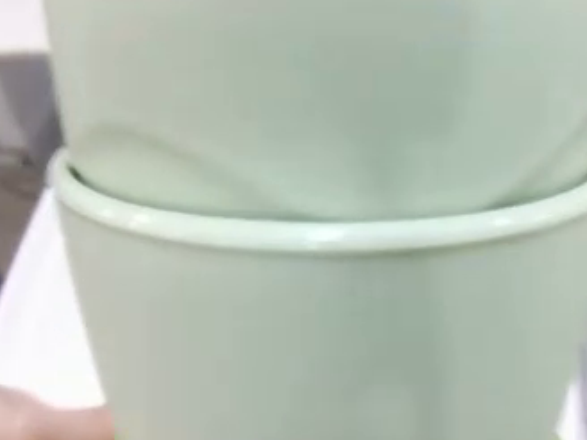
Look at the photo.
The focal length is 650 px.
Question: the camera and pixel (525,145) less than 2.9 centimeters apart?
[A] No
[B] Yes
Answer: [A]

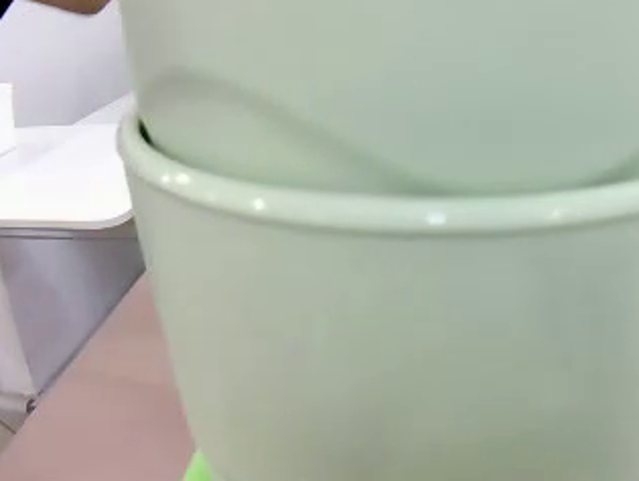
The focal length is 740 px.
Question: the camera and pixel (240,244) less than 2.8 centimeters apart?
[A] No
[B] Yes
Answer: [A]

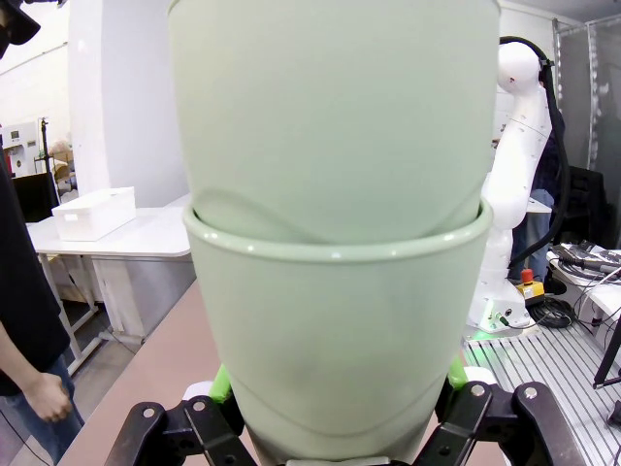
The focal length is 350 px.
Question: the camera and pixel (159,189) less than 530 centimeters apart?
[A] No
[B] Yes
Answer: [B]

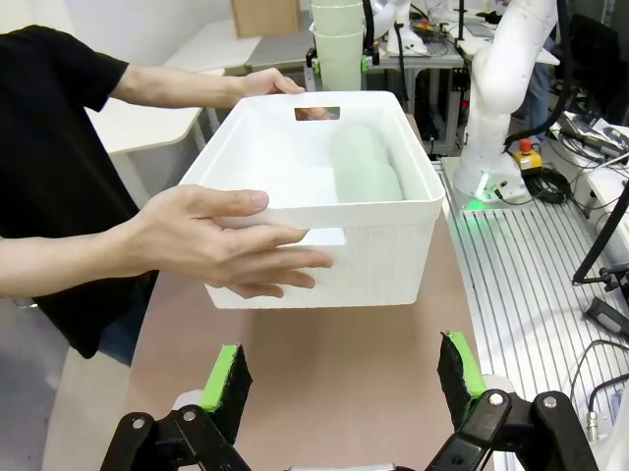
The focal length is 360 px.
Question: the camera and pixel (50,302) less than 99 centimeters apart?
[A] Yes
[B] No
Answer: [A]

